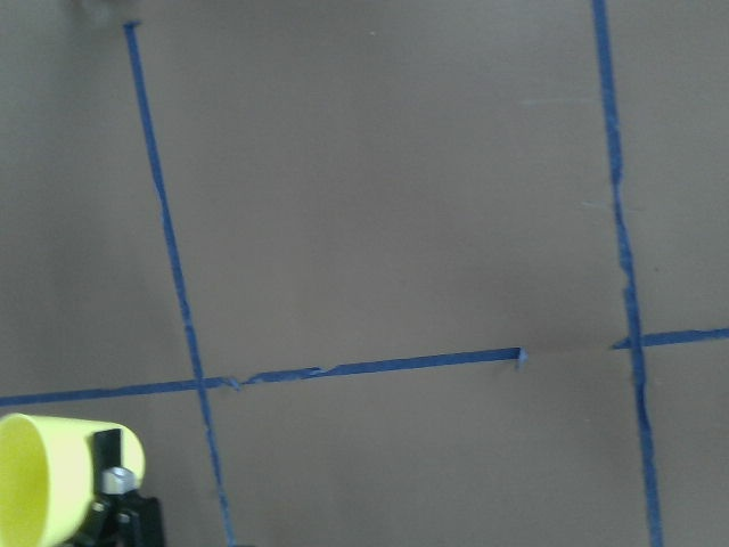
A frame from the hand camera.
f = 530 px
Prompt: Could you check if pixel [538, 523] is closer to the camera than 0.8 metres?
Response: Yes.

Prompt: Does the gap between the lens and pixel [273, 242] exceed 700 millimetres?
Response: No.

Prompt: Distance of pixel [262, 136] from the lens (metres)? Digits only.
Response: 0.474

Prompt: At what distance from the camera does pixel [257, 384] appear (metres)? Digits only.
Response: 0.503

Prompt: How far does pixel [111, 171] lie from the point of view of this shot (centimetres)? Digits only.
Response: 50.6

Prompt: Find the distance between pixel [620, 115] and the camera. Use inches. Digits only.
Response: 16.5

